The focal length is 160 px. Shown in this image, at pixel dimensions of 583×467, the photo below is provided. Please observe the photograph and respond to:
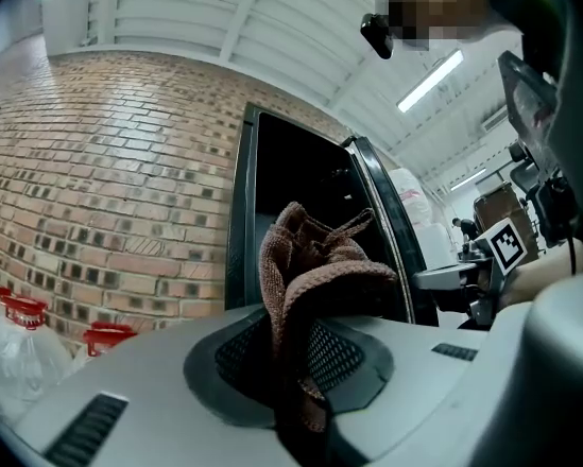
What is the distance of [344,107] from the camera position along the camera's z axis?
179.0 centimetres

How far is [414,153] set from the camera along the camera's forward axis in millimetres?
2584

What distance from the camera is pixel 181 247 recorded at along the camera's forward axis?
0.457m

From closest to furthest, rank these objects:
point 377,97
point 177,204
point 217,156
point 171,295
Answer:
point 171,295 → point 177,204 → point 217,156 → point 377,97

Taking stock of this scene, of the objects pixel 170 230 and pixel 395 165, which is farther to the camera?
pixel 395 165

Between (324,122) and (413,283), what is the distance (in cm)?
164.7

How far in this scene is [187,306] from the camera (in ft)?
1.359

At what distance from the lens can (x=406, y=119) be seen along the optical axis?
1934 millimetres

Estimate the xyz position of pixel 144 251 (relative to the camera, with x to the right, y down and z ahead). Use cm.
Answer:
(-45.1, 6.4, 39.2)

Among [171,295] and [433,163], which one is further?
[433,163]

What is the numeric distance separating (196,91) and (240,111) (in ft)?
1.080

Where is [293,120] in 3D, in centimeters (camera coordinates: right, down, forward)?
(0.7, -31.7, 38.5)

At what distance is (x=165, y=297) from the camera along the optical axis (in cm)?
38.8

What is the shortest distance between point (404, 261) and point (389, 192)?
181 millimetres

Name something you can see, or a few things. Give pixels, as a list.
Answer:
- cloth (313, 269)

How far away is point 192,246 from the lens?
478 mm

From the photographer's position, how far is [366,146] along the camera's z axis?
1.432 ft

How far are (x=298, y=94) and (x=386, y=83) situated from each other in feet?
4.128
